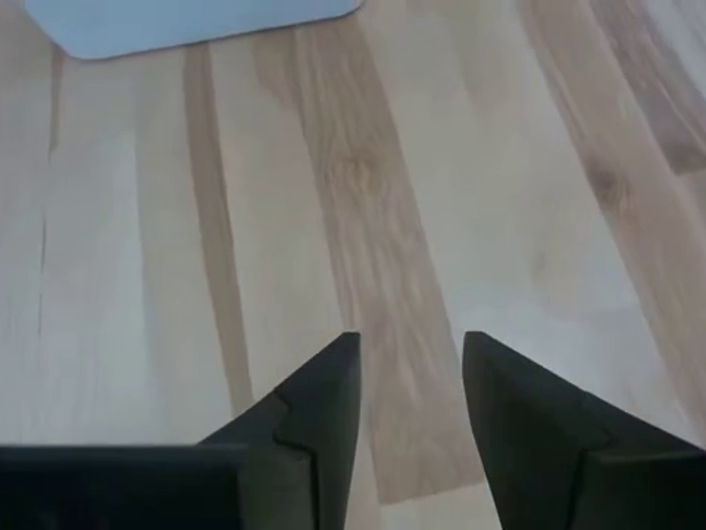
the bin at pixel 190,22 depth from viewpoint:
0.255 m
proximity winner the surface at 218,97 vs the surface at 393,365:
the surface at 393,365
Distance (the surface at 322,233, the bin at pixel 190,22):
0.136 m
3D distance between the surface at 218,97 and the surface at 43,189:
0.099 m
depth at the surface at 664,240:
0.222 m
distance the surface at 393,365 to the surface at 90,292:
0.143 m
